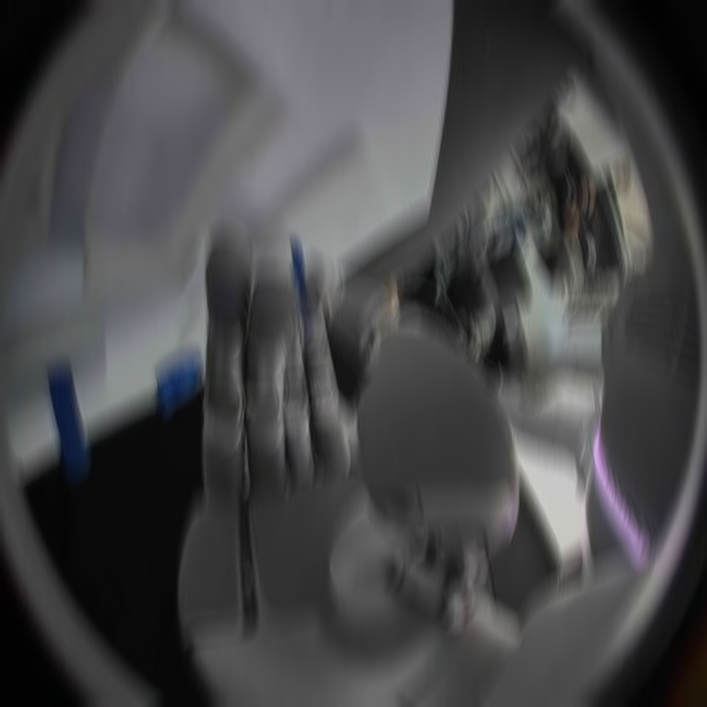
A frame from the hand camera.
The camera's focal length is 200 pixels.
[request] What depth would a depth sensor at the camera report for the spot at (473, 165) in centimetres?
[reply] 14.2 centimetres
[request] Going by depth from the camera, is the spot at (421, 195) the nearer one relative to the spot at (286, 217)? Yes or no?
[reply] no
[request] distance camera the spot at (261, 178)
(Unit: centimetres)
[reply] 6.5 centimetres
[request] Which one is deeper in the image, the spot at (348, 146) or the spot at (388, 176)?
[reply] the spot at (388, 176)
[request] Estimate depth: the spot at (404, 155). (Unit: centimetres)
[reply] 9.4 centimetres
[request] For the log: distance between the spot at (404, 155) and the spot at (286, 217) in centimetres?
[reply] 7.7 centimetres
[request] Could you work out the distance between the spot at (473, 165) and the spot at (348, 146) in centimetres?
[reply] 16.2 centimetres
